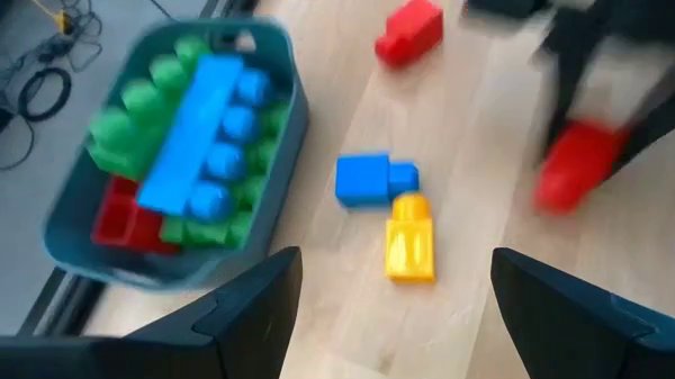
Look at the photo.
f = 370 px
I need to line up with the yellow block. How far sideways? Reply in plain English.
Roughly 0.8 in to the right.

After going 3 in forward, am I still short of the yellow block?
yes

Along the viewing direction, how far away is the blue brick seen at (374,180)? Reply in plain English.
It's 10.1 in away.

